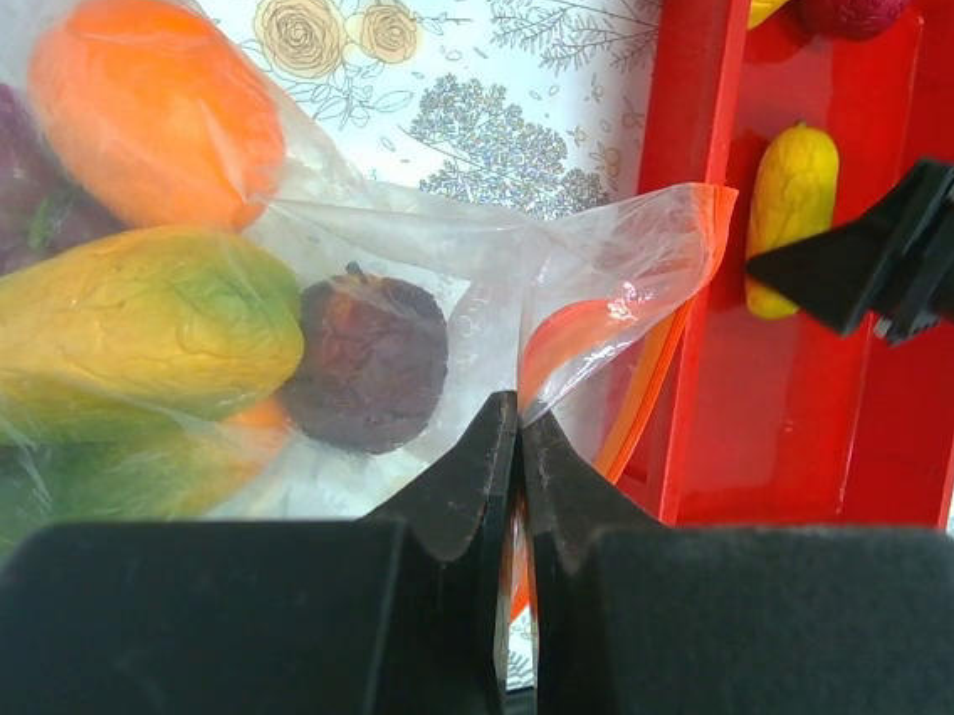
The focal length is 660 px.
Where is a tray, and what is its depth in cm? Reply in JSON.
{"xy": [785, 420], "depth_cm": 48.5}
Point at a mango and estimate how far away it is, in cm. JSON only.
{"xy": [155, 328], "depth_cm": 19.0}
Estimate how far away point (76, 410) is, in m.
0.196
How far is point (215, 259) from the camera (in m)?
0.208
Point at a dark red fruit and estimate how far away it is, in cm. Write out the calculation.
Position in the image: (363, 390)
Edges: (307, 347), (444, 378)
Size in the image = sqrt((444 - 307)^2 + (378 - 347)^2) = 140 px
Real size ≈ 5.3 cm
Depth = focal length * real size / size in the image = 660 * 5.3 / 140 = 25.0 cm
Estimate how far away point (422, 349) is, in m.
0.251
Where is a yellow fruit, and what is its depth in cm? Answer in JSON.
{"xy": [793, 202], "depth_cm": 39.7}
